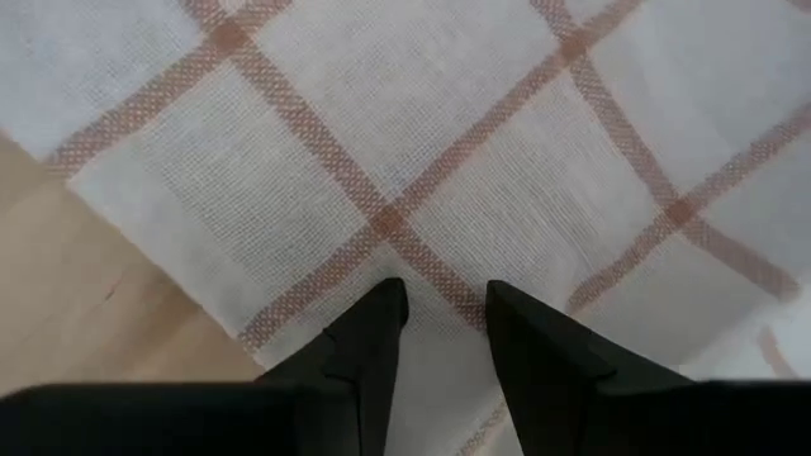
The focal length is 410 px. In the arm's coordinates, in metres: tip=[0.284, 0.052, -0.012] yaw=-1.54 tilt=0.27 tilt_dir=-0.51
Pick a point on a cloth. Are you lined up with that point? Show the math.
Cloth: at (322, 146)
Spot straight below the gripper: (446, 302)
Offset right in the image ≈ -0.032 m
Offset up in the image ≈ 0.041 m
Image right, in the arm's axes = (cos(yaw), sin(yaw)) = (cos(-1.54), sin(-1.54)) = (0.031, -1.000)
Image up, in the arm's axes = (-sin(yaw), cos(yaw)) = (1.000, 0.031)
Move = offset right × image right + offset up × image up = -0.032 × (0.031, -1.000) + 0.041 × (1.000, 0.031) = (0.040, 0.033) m
Goal = tip + move = (0.284, 0.052) + (0.040, 0.033) = (0.324, 0.085) m
Length of the move = √(0.040² + 0.033²) = 0.052 m
Lined up (within 0.02 m)? 0.052 ≥ 0.02, so no
